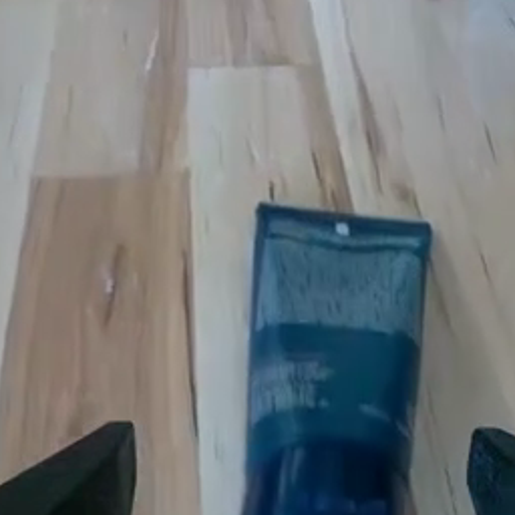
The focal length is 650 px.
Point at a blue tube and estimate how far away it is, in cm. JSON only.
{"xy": [328, 429], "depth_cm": 11.4}
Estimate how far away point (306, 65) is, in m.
0.212
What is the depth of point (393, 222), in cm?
17.3
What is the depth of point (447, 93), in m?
0.208
